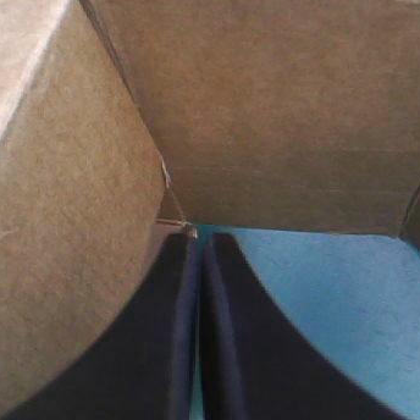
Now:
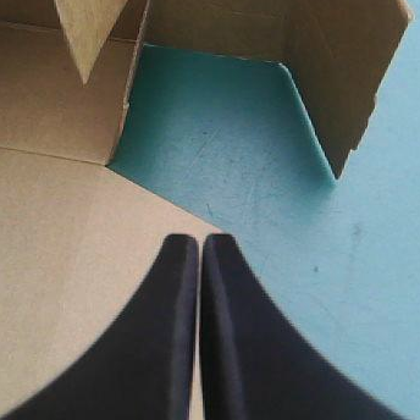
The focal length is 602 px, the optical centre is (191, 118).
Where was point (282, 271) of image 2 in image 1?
out of view
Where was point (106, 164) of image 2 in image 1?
hidden
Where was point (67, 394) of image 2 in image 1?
on the gripper
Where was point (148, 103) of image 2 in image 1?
hidden
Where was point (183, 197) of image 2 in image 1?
out of view
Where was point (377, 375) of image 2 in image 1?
out of view
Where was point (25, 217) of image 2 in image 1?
out of view
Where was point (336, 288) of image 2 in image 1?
out of view
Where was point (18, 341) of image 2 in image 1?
out of view
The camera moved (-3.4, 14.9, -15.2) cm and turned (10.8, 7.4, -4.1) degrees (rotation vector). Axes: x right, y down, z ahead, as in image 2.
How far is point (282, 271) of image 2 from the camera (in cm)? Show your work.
In image 1: out of view, so can't triangulate
Depth ≈ 37.8 cm
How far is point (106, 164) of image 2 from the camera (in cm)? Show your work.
In image 1: hidden, so can't triangulate
Depth ≈ 41.2 cm
